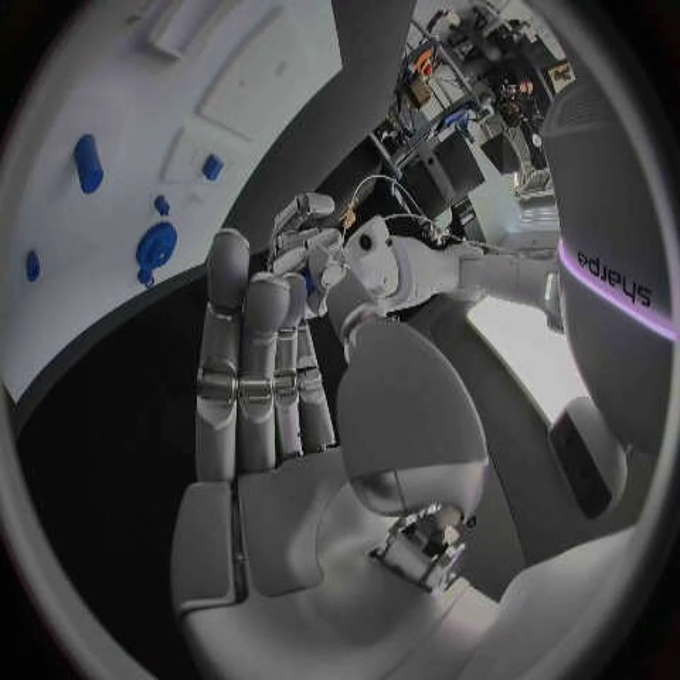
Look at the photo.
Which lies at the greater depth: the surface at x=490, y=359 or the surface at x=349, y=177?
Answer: The surface at x=490, y=359 is the more distant one.
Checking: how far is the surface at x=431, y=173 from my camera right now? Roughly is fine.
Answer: Depth: 92 centimetres.
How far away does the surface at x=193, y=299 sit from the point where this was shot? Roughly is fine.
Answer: 75 centimetres from the camera.
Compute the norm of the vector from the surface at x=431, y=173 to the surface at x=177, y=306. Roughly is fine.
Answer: Best guess: 148 centimetres.
